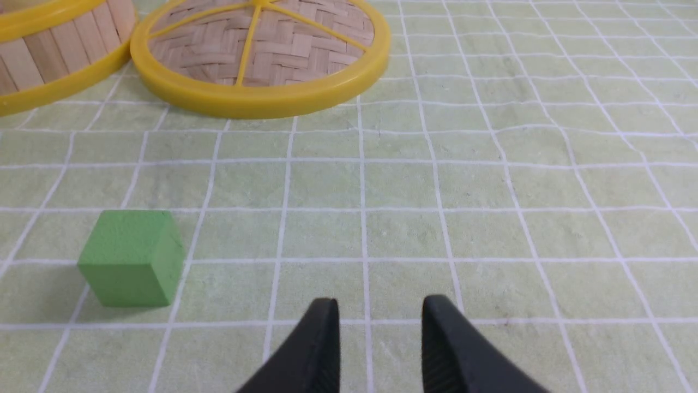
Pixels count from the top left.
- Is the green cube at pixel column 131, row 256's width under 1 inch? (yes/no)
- No
